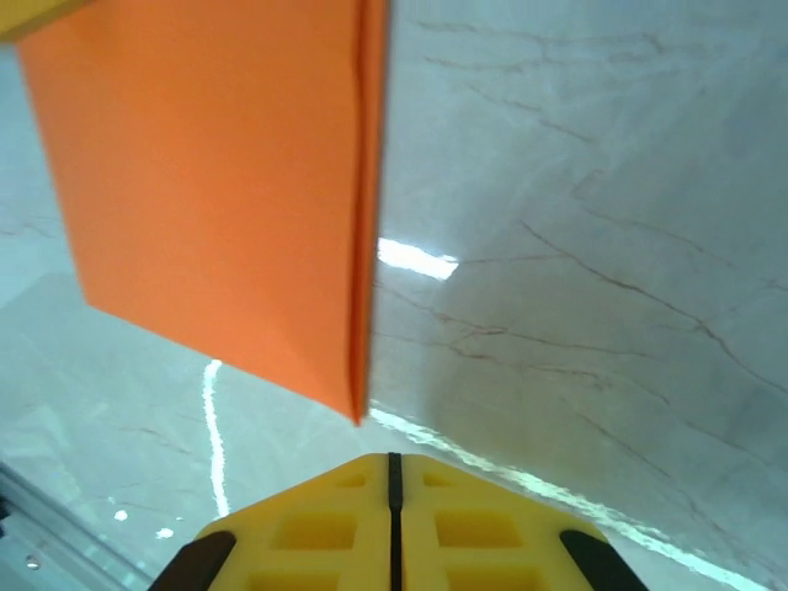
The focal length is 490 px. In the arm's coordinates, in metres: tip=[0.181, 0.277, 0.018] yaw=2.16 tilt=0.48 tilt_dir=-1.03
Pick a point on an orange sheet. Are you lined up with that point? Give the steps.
Orange sheet: pixel (212, 128)
Going straight down, the gripper lands at: (418, 445)
Error right in the picture ≈ -0.043 m
Error up in the picture ≈ 0.062 m
Picture right, in the arm's axes = (cos(yaw), sin(yaw)) = (cos(2.16), sin(2.16)) = (-0.556, 0.831)
Picture up, in the arm's axes = (-sin(yaw), cos(yaw)) = (-0.831, -0.556)
Move = error right * picture right + error up * picture up = -0.043 * (-0.556, 0.831) + 0.062 * (-0.831, -0.556) = (-0.028, -0.070) m
New position = tip + move = (0.181, 0.277) + (-0.028, -0.070) = (0.153, 0.207) m
Length of the move = sqrt((-0.028)^2 + (-0.070)^2) = 0.075 m
Lined up (within 0.02 m)? 0.075 >= 0.02, so no
